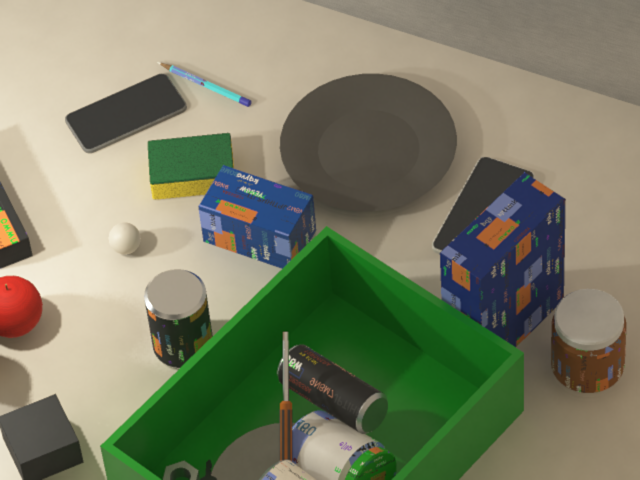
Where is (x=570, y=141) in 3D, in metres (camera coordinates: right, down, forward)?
(0.318, -0.125, 3.784)

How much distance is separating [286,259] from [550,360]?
0.35 metres

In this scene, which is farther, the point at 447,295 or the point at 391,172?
the point at 391,172

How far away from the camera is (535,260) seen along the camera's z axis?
11.488ft

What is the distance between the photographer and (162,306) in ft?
11.57

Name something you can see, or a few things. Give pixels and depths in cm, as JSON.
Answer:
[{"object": "pencil", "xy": [207, 84], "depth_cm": 386.2}, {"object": "plate", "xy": [368, 142], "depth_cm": 379.6}]

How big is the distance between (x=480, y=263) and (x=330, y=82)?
0.50m

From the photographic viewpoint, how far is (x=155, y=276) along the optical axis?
11.670ft

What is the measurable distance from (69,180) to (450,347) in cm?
57.3

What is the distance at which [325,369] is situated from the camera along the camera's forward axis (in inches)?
135.52

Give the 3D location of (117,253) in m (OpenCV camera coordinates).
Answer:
(-0.252, 0.017, 3.716)

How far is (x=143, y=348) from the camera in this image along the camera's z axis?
3.63 metres

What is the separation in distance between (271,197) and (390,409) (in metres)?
0.31

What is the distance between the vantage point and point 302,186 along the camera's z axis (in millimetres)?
3739

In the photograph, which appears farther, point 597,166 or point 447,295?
point 597,166

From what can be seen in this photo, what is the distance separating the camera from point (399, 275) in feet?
11.56

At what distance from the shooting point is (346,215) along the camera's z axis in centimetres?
373.2
